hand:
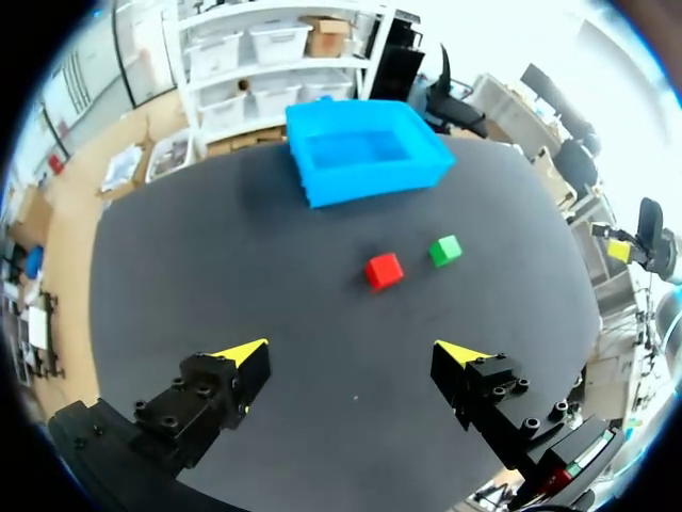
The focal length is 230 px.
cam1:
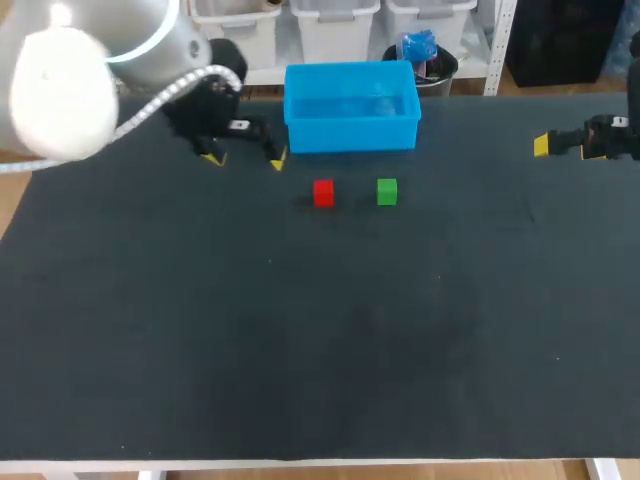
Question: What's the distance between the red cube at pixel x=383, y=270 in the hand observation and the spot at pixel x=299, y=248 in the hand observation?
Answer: That's roughly 4.1 inches.

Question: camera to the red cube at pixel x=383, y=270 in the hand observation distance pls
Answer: Estimated at 9.9 inches.

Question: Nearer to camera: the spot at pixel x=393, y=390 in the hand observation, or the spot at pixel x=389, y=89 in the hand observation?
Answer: Pretty sure it's the spot at pixel x=393, y=390 in the hand observation.

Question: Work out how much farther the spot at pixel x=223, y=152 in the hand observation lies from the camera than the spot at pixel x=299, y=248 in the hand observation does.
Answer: I'd say 37.0 inches.

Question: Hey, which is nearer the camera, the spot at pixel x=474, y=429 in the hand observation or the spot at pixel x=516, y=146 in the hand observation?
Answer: The spot at pixel x=474, y=429 in the hand observation.

